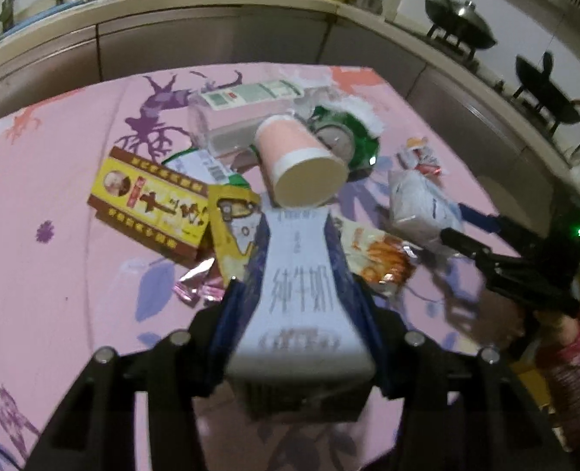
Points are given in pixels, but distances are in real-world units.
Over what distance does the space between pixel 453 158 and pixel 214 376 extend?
0.488 meters

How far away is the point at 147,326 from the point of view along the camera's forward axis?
17.4cm

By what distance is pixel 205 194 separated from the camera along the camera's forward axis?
0.629ft

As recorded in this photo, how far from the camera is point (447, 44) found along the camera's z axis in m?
0.632

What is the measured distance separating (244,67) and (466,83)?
0.577 m

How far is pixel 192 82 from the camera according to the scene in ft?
1.140

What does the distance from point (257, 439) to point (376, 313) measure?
151 mm

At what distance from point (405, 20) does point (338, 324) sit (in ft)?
4.737

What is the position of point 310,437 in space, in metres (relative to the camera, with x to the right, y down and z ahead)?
(0.015, 0.158, 0.163)

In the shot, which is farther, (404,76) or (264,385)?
(404,76)

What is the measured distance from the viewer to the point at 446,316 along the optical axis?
0.797 feet

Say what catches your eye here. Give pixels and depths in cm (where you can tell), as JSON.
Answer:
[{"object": "pink paper cup", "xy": [299, 163], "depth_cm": 21.3}, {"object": "clear bottle", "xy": [245, 112]}, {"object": "yellow snack bag", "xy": [232, 228], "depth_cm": 18.9}, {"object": "pink table", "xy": [77, 280], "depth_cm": 17.0}, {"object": "orange wrapper", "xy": [379, 254], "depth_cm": 23.5}]

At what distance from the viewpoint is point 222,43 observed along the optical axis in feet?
1.844

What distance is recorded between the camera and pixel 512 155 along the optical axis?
51.0cm

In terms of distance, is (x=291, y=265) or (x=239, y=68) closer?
(x=291, y=265)

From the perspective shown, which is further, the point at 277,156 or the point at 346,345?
the point at 277,156

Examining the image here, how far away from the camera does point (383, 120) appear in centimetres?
40.4

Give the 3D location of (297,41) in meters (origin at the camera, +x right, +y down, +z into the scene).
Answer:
(0.021, -0.641, 0.712)
